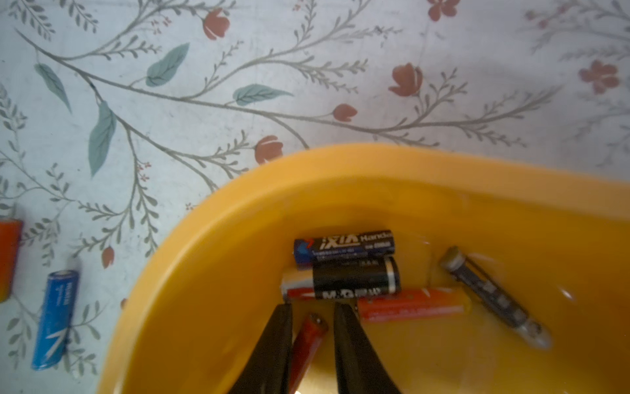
<question>Tell me if point (446,333) is farther away than point (92,24).</question>
<answer>No.</answer>
<question>Could you tell me how far apart point (446,333) and point (310,23) really are in centimetres?</question>
<answer>About 15.4cm.</answer>
<question>Need the farther of point (174,28) and point (481,100) from the camera.</question>
<answer>Point (174,28).</answer>
<question>Measure the straight-line distance from point (481,100) to point (541,70). Use centimetres.</question>
<answer>About 2.9cm.</answer>
<question>how far away is point (308,46) from the camera in this shot
Use centimetres.</question>
<answer>About 11.7cm.</answer>
<question>Please determine how far apart point (92,24) and point (174,28) are. Use centimetres.</question>
<answer>About 5.6cm.</answer>
<question>Point (541,70): more than 20cm from the lens or not?</question>
<answer>No.</answer>
<question>Is point (310,23) less than 6cm from the camera?</question>
<answer>No.</answer>
